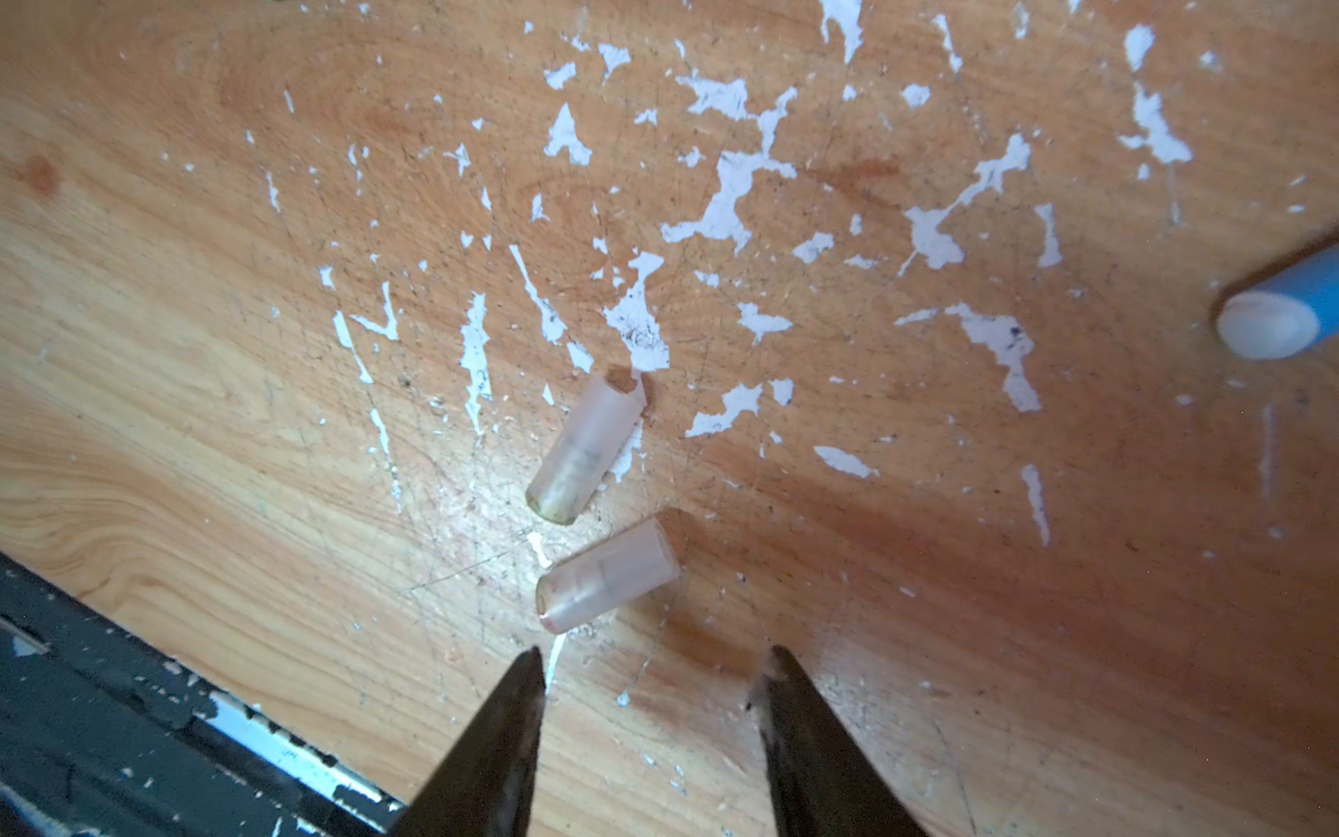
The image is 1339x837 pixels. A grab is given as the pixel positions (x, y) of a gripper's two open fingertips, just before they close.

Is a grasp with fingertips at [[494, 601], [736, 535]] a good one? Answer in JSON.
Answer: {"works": true}

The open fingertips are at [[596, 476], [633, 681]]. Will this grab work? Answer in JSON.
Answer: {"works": false, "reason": "blocked"}

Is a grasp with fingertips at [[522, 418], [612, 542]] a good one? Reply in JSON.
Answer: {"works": false, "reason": "blocked"}

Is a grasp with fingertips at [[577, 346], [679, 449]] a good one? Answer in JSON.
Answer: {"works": true}

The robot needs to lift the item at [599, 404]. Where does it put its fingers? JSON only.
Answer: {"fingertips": [[513, 529], [674, 373]]}

